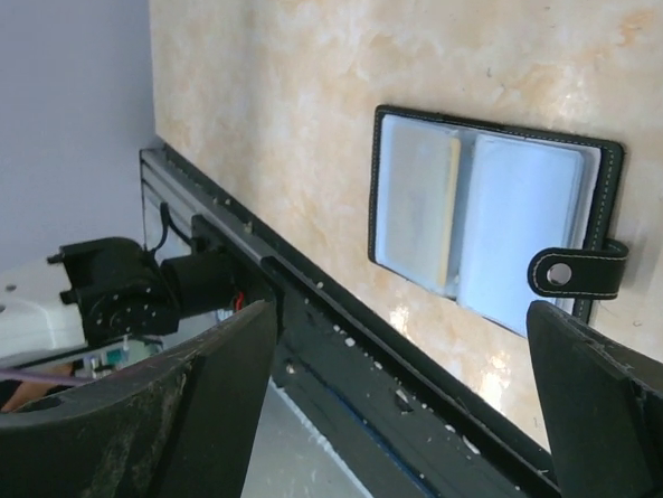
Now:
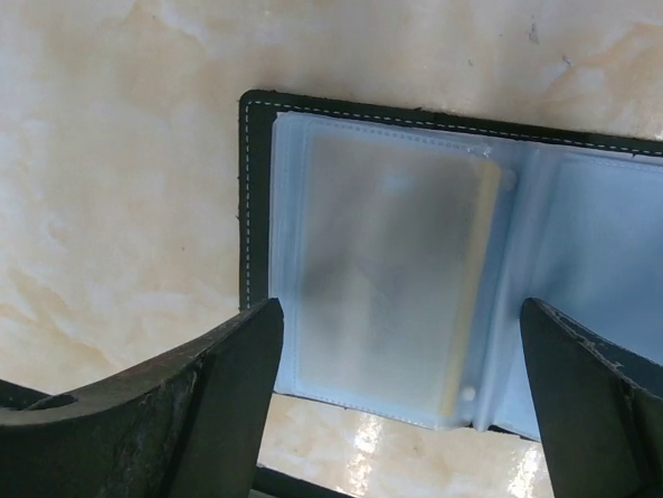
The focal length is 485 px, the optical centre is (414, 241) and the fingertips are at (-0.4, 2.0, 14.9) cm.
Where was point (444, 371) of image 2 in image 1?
[440, 260]
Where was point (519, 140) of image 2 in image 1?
[473, 128]
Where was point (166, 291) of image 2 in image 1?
[347, 205]
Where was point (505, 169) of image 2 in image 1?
[465, 143]
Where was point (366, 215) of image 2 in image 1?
[411, 166]
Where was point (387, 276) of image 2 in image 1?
[418, 200]
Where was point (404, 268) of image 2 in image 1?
[424, 195]
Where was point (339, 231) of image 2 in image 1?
[402, 175]
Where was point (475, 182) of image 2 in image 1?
[450, 150]
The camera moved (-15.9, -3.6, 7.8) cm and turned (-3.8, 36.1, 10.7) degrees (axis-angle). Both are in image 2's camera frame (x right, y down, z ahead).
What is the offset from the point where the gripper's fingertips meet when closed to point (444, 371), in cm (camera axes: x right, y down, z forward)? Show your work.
Same point in image 1: (440, 260)
Lens distortion: small
Without the rotation = (440, 260) rotated by (3.8, -36.1, -10.7) degrees = (101, 254)
Shift in x = 101 - 444 = -343 px
Pixels from centre = 101 - 414 = -313 px
Depth = (focal length * move right - pixels from centre * move ahead) / shift = (485 * (-15.9) - (-313) * 7.8) / (-343) = (-7711.5 - (-2441.4)) / (-343) = -5270.1 / (-343) = 15.4 cm
Right of the camera = (x - centre x) * depth / focal length = (444 - 414) * 15.4 / 485 = 1.0 cm
Down from the camera = (y - centre y) * depth / focal length = (371 - 241) * 15.4 / 485 = 4.1 cm
From the fingertips = (right, down, depth) - fingertips = (1.0, 4.1, 15.4) - (-0.4, 2.0, 14.9) = (1.4, 2.1, 0.5) cm
Would closing now pinch that exact spot? maybe
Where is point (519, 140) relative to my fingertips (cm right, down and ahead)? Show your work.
Same point in image 1: (473, 128)
Lens distortion: small
Without the rotation = (473, 128) rotated by (3.8, -36.1, -10.7) degrees = (111, 94)
Shift in x = 111 - 519 = -408 px
Pixels from centre = 111 - 414 = -303 px
Depth = (focal length * move right - pixels from centre * move ahead) / shift = (485 * (-15.9) - (-303) * 7.8) / (-408) = (-7711.5 - (-2363.4)) / (-408) = -5348.1 / (-408) = 13.1 cm
Right of the camera = (x - centre x) * depth / focal length = (519 - 414) * 13.1 / 485 = 2.8 cm
Down from the camera = (y - centre y) * depth / focal length = (140 - 241) * 13.1 / 485 = -2.7 cm
From the fingertips = (right, down, depth) - fingertips = (2.8, -2.7, 13.1) - (-0.4, 2.0, 14.9) = (3.2, -4.7, -1.8) cm
Would closing now pinch that exact spot? no
